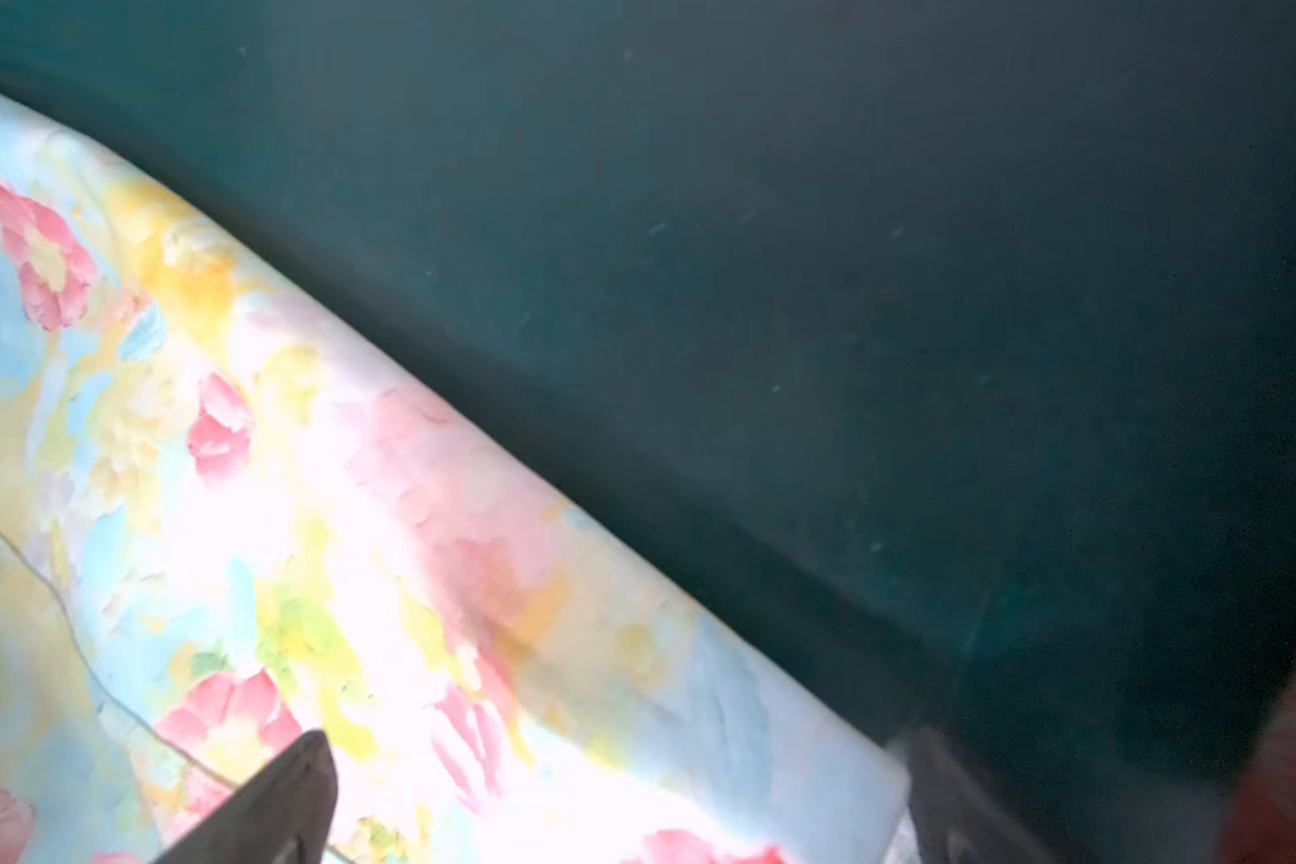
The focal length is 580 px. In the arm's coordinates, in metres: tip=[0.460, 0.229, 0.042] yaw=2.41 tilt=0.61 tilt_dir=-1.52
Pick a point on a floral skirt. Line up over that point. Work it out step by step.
Floral skirt: pixel (307, 515)
Where the gripper would land: (609, 762)
Offset right in the picture ≈ -0.088 m
Offset up in the picture ≈ 0.030 m
Picture right, in the arm's axes = (cos(yaw), sin(yaw)) = (cos(2.41), sin(2.41)) = (-0.744, 0.668)
Picture up, in the arm's axes = (-sin(yaw), cos(yaw)) = (-0.668, -0.744)
Move = offset right × picture right + offset up × picture up = -0.088 × (-0.744, 0.668) + 0.030 × (-0.668, -0.744) = (0.045, -0.081) m
New position = tip + move = (0.460, 0.229) + (0.045, -0.081) = (0.505, 0.148) m
Length of the move = √(0.045² + (-0.081)²) = 0.093 m
Lined up to begin with (within 0.02 m)? 0.093 ≥ 0.02, so no
